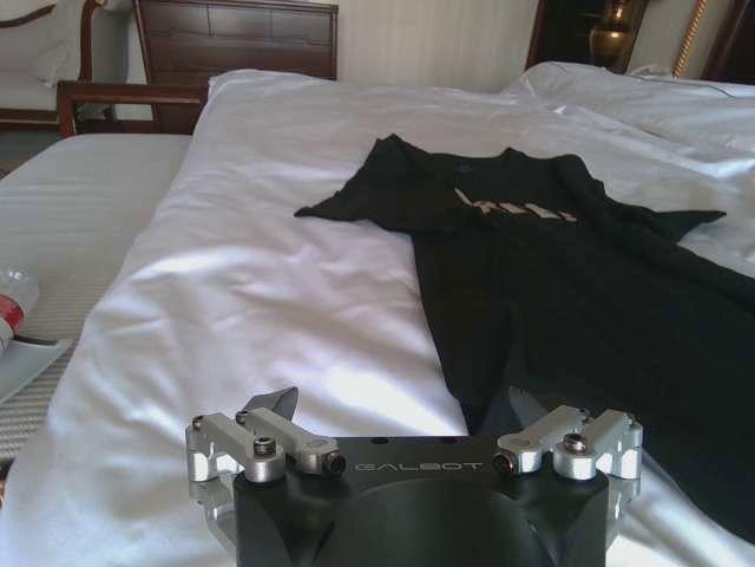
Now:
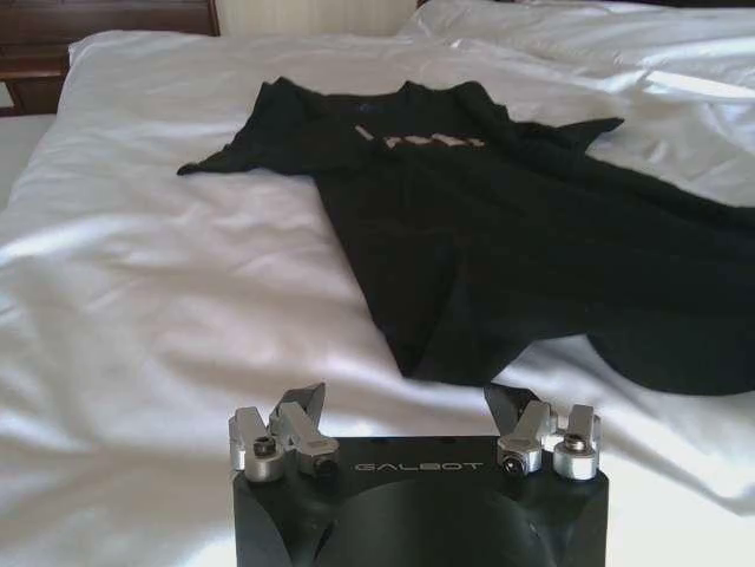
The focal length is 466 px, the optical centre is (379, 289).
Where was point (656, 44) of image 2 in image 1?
out of view
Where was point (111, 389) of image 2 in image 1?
[228, 401]
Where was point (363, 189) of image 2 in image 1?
[456, 253]
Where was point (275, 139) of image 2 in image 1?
[380, 193]
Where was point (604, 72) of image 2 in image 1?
[713, 156]
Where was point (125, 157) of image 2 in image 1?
[251, 193]
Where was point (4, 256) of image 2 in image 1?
[154, 271]
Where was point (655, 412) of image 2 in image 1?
[713, 522]
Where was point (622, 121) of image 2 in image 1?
[724, 213]
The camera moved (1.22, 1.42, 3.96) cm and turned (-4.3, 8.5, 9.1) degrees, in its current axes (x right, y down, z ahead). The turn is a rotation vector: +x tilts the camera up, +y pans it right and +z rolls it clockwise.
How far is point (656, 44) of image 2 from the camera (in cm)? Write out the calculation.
Match in image 1: out of view, so can't triangulate
Estimated depth: about 95.4 cm
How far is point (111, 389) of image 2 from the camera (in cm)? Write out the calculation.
Match in image 1: (228, 401)
Lens distortion: small
Corrected for the turn = (228, 401) rotated by (4.3, -8.5, -9.1) degrees = (169, 399)
Shift in x = 169 - 111 = 58 px
Pixels from centre = 169 - 379 = -210 px
Depth = (focal length * move right - pixels from centre * move ahead) / shift = (466 * 1.22 - (-210) * 3.96) / 58 = (568.52 - (-831.6)) / 58 = 1400.12 / 58 = 24.1 cm
